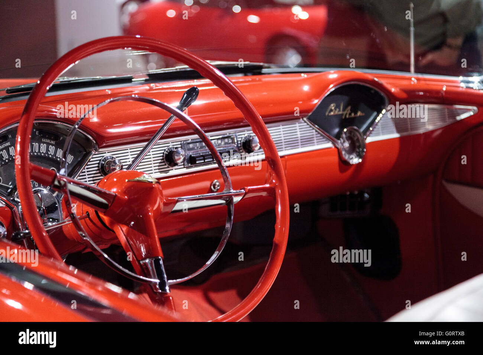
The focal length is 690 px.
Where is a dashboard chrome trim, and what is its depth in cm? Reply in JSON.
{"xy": [283, 139], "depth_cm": 143.7}
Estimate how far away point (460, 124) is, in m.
1.70
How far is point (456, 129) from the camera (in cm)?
170.1
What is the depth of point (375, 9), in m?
1.84
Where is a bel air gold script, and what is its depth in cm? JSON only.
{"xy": [342, 111], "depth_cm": 153.3}
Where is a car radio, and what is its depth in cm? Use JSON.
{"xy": [204, 154], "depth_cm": 131.9}
